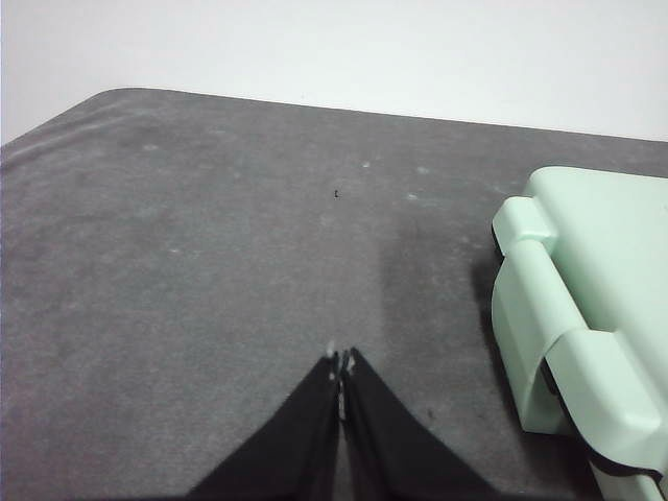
Check whether pixel x=485, y=432 lies at a greater depth than pixel x=301, y=443.
Answer:
Yes
Check whether pixel x=501, y=407 lies at a greater depth than pixel x=433, y=48.
Answer:
No
Check whether pixel x=533, y=287 lies at a greater depth than pixel x=619, y=201.
Answer:
No
Estimate the camera's range to pixel x=91, y=164. Use cm. Leave out the unit.
Answer:
47.1
dist pixel x=91, y=164 to pixel x=433, y=48? Use cm. Leave out the unit.
Answer:
45.3
